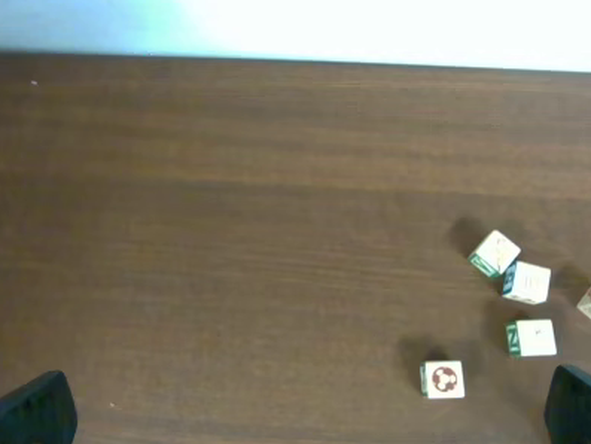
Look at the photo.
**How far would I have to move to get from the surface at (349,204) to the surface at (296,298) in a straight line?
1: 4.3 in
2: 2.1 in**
1

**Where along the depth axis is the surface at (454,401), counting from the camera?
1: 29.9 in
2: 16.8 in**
2

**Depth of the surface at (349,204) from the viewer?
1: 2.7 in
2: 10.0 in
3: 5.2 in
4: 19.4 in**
4

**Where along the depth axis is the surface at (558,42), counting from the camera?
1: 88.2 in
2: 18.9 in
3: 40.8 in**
2

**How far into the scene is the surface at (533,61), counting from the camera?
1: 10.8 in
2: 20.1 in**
2

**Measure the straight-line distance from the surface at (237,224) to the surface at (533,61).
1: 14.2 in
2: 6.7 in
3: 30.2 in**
1

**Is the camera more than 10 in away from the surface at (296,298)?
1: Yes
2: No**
1

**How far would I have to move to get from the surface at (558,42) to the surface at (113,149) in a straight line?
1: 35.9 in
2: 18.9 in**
2

